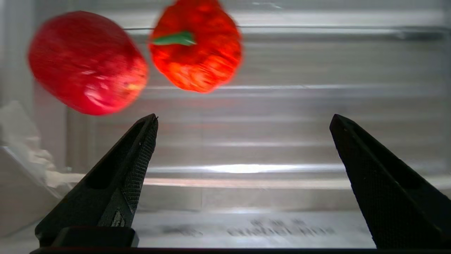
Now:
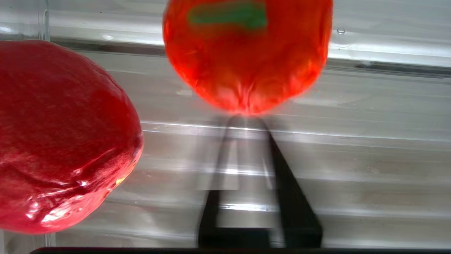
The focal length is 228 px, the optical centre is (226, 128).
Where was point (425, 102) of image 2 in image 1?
[341, 54]
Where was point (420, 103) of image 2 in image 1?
[338, 55]
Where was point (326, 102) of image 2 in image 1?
[275, 59]
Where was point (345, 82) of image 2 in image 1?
[286, 45]
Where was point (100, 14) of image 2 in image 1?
[127, 15]
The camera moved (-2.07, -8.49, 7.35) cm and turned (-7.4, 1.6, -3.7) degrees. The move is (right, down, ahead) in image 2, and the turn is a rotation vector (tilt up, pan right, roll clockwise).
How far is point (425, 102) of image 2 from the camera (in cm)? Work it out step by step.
Match in image 1: (341, 54)
Lens distortion: small
Corrected for the turn = (341, 54) rotated by (7.4, -1.6, 3.7) degrees = (344, 29)
Shift in x = 344 - 425 = -81 px
Pixels from centre = 344 - 226 = 118 px
Depth = (focal length * move right - pixels from centre * move ahead) / shift = (228 * (-2.07) - 118 * 7.35) / (-81) = (-471.96 - 867.3) / (-81) = -1339.26 / (-81) = 16.5 cm
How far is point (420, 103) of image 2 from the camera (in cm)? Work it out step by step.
Match in image 1: (338, 55)
Lens distortion: small
Corrected for the turn = (338, 55) rotated by (7.4, -1.6, 3.7) degrees = (341, 30)
Shift in x = 341 - 420 = -79 px
Pixels from centre = 341 - 226 = 115 px
Depth = (focal length * move right - pixels from centre * move ahead) / shift = (228 * (-2.07) - 115 * 7.35) / (-79) = (-471.96 - 845.25) / (-79) = -1317.21 / (-79) = 16.7 cm
